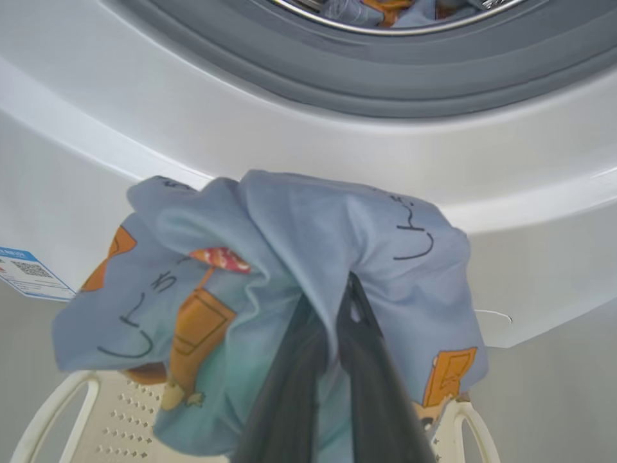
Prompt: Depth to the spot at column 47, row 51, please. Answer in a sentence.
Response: It's about 13.9 centimetres away.

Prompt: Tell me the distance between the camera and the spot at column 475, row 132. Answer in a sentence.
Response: It's about 15.5 centimetres away.

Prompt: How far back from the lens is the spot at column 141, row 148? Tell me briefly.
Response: 17.9 centimetres or so.

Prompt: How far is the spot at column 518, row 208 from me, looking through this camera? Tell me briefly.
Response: Maybe 18.2 centimetres.

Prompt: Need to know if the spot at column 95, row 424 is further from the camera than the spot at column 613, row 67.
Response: Yes

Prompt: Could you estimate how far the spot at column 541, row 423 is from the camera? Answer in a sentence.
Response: It's about 35.2 centimetres away.

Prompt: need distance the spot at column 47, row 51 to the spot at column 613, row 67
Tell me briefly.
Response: Looks like 25.0 centimetres.

